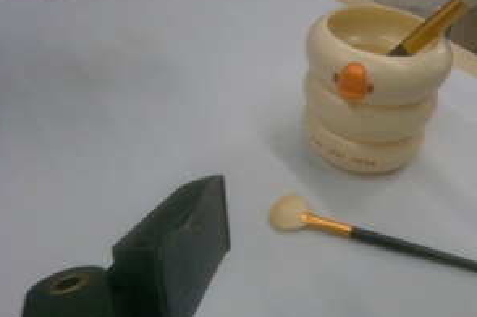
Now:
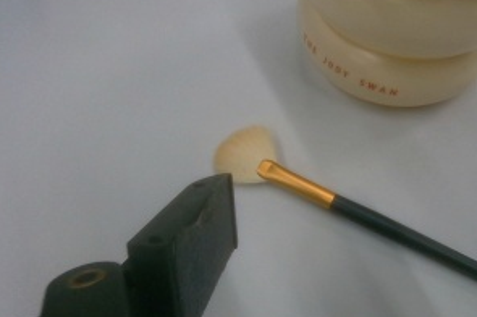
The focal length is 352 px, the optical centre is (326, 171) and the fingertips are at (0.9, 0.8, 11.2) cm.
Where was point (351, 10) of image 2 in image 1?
[345, 119]
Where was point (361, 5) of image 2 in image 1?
[351, 115]
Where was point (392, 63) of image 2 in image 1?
[368, 146]
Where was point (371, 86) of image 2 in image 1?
[359, 161]
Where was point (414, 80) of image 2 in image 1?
[383, 154]
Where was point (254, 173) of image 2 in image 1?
[298, 222]
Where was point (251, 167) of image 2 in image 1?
[295, 218]
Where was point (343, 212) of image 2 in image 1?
[361, 237]
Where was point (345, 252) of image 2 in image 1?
[366, 261]
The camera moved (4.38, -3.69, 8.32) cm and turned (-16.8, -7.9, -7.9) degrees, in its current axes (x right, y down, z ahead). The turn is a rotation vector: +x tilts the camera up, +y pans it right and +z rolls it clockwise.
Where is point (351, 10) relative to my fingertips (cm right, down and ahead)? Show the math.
Same point in image 1: (345, 119)
Lens distortion: small
With the camera's turn undone = (345, 119) rotated by (16.8, 7.9, 7.9) degrees = (414, 10)
Disparity in x = 414 - 351 = 63 px
Pixels from centre = 414 - 326 = 88 px
Depth = (focal length * move right - pixels from centre * move ahead) / disparity = (352 * 4.38 - 88 * 8.32) / 63 = (1541.76 - 732.16) / 63 = 809.6 / 63 = 12.9 cm
Right of the camera = (x - centre x) * depth / focal length = (351 - 326) * 12.9 / 352 = 0.9 cm
Down from the camera = (y - centre y) * depth / focal length = (10 - 171) * 12.9 / 352 = -5.9 cm
From the fingertips = (right, down, depth) - fingertips = (0.9, -5.9, 12.9) - (0.9, 0.8, 11.2) = (0.0, -6.7, 1.7) cm
Between the fingers? no
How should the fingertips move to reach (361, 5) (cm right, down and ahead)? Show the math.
Same point in image 1: (351, 115)
Lens distortion: small
With the camera's turn undone = (351, 115) rotated by (16.8, 7.9, 7.9) degrees = (422, 6)
Disparity in x = 422 - 361 = 61 px
Pixels from centre = 422 - 326 = 96 px
Depth = (focal length * move right - pixels from centre * move ahead) / disparity = (352 * 4.38 - 96 * 8.32) / 61 = (1541.76 - 798.72) / 61 = 743.04 / 61 = 12.2 cm
Right of the camera = (x - centre x) * depth / focal length = (361 - 326) * 12.2 / 352 = 1.2 cm
Down from the camera = (y - centre y) * depth / focal length = (5 - 171) * 12.2 / 352 = -5.8 cm
From the fingertips = (right, down, depth) - fingertips = (1.2, -5.8, 12.2) - (0.9, 0.8, 11.2) = (0.3, -6.6, 1.0) cm
Between the fingers? no
